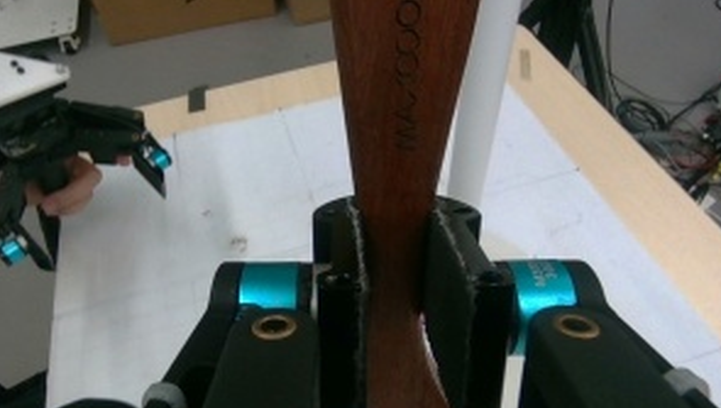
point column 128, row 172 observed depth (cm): 55
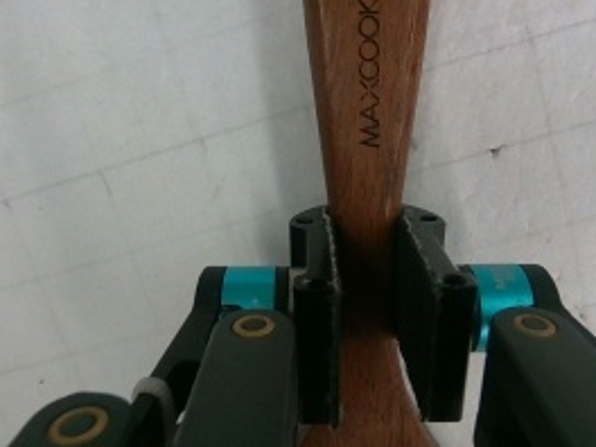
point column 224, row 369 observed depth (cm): 6
